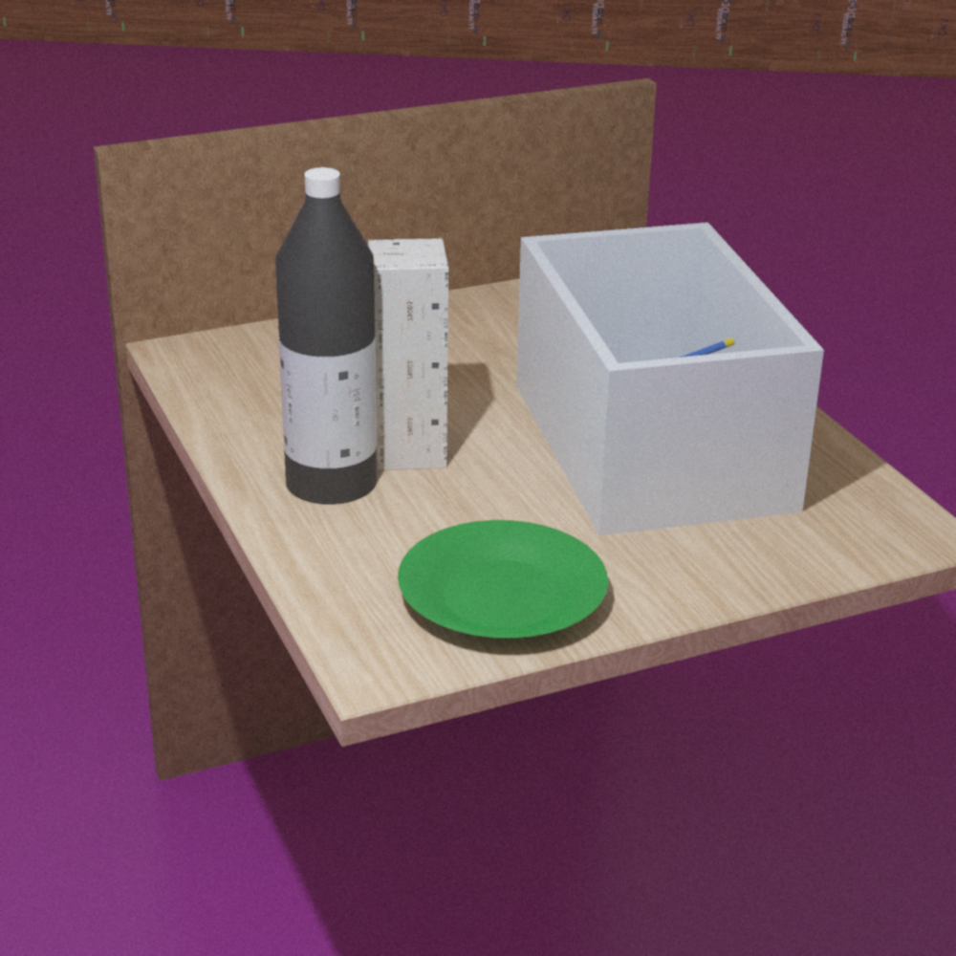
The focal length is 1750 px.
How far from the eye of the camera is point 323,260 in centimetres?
152.6

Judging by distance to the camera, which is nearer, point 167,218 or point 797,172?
point 167,218

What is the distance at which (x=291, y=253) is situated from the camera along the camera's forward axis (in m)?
1.536

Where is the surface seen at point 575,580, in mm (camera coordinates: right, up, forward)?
(85, -90, 1525)

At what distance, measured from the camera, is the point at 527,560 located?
5.116 feet

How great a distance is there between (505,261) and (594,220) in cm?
12.1

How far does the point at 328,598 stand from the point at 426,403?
248 millimetres

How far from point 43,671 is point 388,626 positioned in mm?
1104

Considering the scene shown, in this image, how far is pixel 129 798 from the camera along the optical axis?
221.3cm

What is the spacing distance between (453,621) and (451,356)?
51.8 cm

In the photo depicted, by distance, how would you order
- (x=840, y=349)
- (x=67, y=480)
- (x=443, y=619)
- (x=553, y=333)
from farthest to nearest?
(x=840, y=349)
(x=67, y=480)
(x=553, y=333)
(x=443, y=619)

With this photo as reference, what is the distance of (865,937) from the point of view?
2.029 meters

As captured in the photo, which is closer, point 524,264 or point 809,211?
point 524,264

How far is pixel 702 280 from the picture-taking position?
1.812 m

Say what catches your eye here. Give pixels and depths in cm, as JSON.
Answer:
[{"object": "plate", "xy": [503, 578], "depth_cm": 153.6}, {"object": "box", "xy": [411, 353], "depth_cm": 163.9}]

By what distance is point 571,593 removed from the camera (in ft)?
4.963

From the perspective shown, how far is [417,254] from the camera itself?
162.2 centimetres

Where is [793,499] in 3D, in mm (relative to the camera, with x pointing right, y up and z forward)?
(296, -20, 1639)
